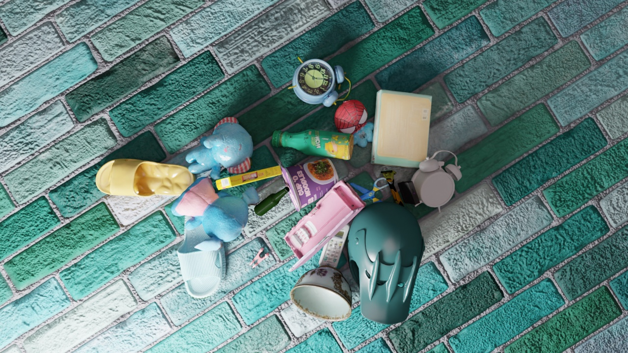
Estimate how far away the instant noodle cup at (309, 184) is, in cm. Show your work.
Edge pixels: (288, 192), (337, 174)
Actual size ~ 13.4 cm
Size in the image = sqrt((337 - 288)**2 + (192 - 174)**2) = 52 px
Focal length ~ 450 px
Distance from the camera = focal length * actual size / size in the image = 450 * 13.4 / 52 = 116.0 cm
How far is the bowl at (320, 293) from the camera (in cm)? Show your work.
Edge pixels: (290, 293), (351, 293)
Actual size ~ 15.7 cm
Size in the image = 351 - 290 = 61 px
Distance from the camera = focal length * actual size / size in the image = 450 * 15.7 / 61 = 115.8 cm
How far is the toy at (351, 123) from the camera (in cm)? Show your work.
Edge pixels: (354, 99), (354, 144)
Actual size ~ 11.7 cm
Size in the image = 144 - 99 = 45 px
Distance from the camera = focal length * actual size / size in the image = 450 * 11.7 / 45 = 117.0 cm
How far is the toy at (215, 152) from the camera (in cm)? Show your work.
Edge pixels: (192, 173), (240, 125)
Actual size ~ 17.5 cm
Size in the image = sqrt((240 - 192)**2 + (173 - 125)**2) = 68 px
Distance from the camera = focal length * actual size / size in the image = 450 * 17.5 / 68 = 115.8 cm
